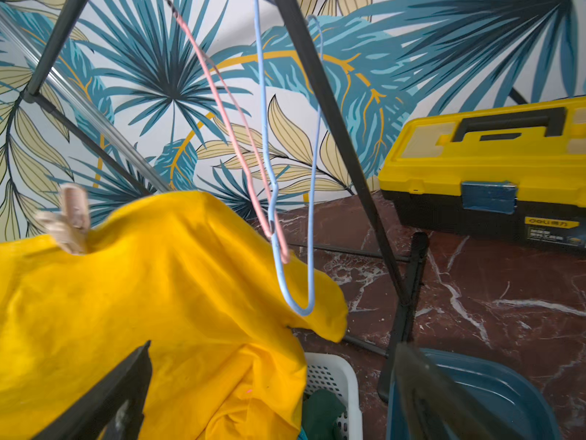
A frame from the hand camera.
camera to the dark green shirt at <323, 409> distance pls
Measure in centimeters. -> approximately 39.5 cm
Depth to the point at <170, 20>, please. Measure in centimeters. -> approximately 55.0 cm
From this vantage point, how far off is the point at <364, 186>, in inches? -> approximately 12.2 in
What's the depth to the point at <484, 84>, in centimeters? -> approximately 53.5 cm
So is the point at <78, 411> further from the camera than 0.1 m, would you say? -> no
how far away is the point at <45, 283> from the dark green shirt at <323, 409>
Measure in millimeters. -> approximately 396 mm
